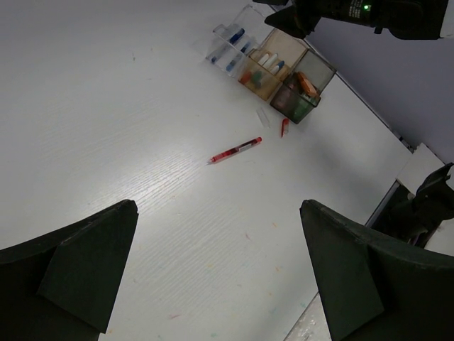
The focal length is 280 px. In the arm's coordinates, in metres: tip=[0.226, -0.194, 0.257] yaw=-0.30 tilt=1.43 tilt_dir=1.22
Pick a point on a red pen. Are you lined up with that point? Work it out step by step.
Red pen: at (243, 147)
Spot straight below the gripper: (158, 281)
Offset right in the image ≈ 0.121 m
Offset up in the image ≈ 0.232 m
Image right, in the arm's axes = (cos(yaw), sin(yaw)) = (cos(-0.30), sin(-0.30)) = (0.955, -0.296)
Image up, in the arm's axes = (-sin(yaw), cos(yaw)) = (0.296, 0.955)
Move = offset right * image right + offset up * image up = 0.121 * (0.955, -0.296) + 0.232 * (0.296, 0.955) = (0.184, 0.186) m
New position = tip + move = (0.226, -0.194) + (0.184, 0.186) = (0.410, -0.008) m
Length of the move = sqrt(0.184^2 + 0.186^2) = 0.262 m
Lined up (within 0.02 m)? 0.262 >= 0.02, so no
